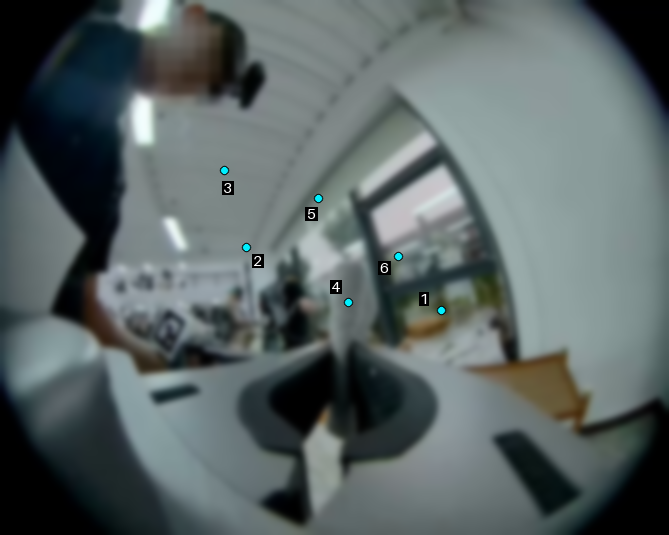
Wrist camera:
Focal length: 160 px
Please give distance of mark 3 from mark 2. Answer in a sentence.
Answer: I get 2.38 meters.
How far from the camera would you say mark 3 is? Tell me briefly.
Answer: Close to 1.58 meters.
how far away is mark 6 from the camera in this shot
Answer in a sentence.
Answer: That's 1.26 meters.
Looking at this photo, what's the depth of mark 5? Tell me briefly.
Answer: Estimated at 1.94 meters.
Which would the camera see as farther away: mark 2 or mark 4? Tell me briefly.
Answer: Mark 2, by depth.
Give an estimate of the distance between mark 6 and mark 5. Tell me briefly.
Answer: Around 1.30 meters, point to point.
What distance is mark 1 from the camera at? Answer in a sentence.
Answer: I'd estimate 1.05 meters.
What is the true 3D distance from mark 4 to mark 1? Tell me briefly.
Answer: Estimated: 1.25 meters.
